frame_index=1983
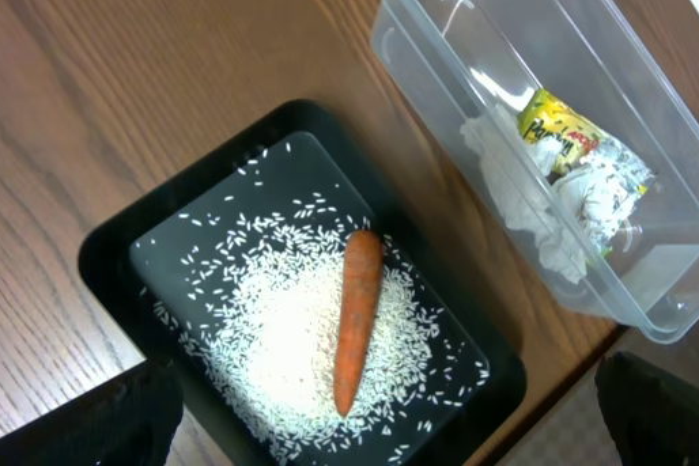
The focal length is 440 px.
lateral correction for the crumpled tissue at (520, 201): Right
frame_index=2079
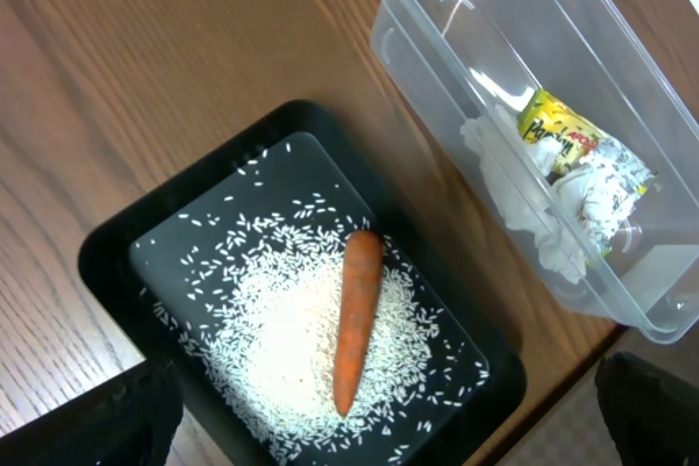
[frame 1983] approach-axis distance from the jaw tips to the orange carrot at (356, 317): 179 mm
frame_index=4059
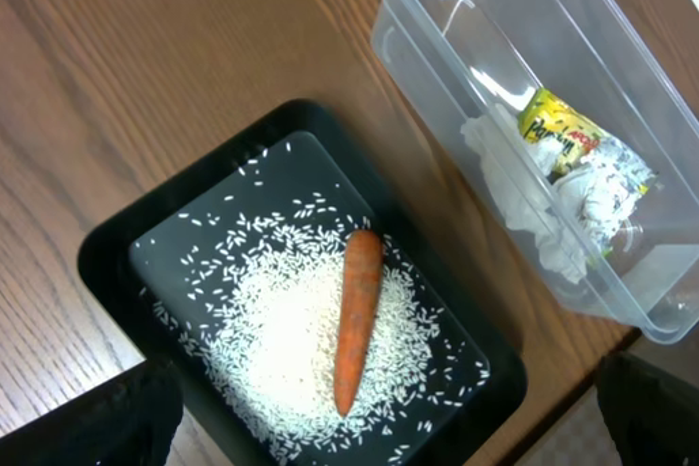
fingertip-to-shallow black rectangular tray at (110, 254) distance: 265 mm
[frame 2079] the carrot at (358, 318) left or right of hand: Left
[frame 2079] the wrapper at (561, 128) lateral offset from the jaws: Right 140 mm
